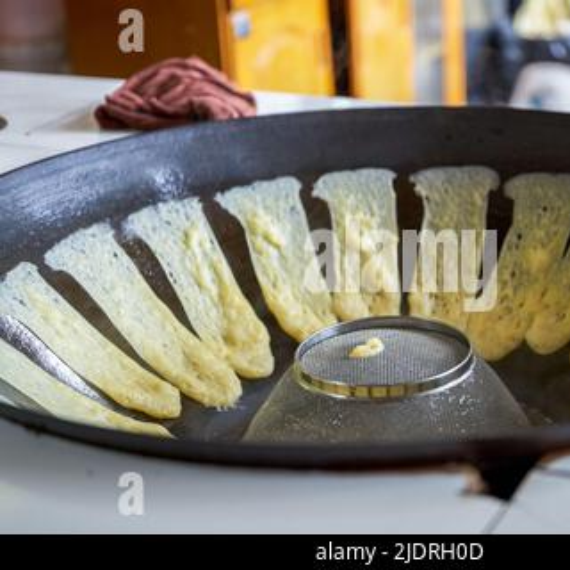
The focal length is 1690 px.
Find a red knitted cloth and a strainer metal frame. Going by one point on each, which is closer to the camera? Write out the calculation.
Red knitted cloth: pixel (175, 97), depth ~ 189.1 cm
Strainer metal frame: pixel (407, 383), depth ~ 140.6 cm
Comparison: 140.6 < 189.1
Answer: strainer metal frame
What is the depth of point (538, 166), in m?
1.680
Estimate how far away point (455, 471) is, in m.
1.176
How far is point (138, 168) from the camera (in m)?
1.652
